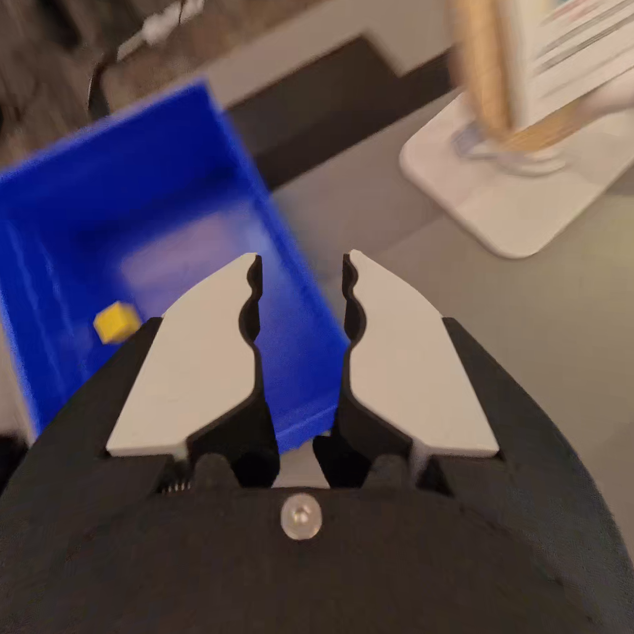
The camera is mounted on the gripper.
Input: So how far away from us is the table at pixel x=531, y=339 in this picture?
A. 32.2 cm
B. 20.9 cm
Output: A
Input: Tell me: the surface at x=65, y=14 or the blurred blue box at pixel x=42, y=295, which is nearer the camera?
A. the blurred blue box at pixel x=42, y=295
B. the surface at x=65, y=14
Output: A
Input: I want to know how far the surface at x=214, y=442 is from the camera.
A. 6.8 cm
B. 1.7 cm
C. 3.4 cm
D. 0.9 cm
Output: A
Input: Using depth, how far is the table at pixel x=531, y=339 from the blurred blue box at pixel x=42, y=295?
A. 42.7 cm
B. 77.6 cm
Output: A
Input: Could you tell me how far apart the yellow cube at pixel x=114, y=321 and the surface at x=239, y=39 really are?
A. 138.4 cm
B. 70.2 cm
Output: A
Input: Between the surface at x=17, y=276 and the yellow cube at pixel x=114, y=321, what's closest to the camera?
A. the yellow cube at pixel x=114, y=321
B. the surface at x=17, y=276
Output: B
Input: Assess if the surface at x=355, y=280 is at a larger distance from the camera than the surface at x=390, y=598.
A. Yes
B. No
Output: A
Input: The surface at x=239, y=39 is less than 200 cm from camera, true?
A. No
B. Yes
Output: B
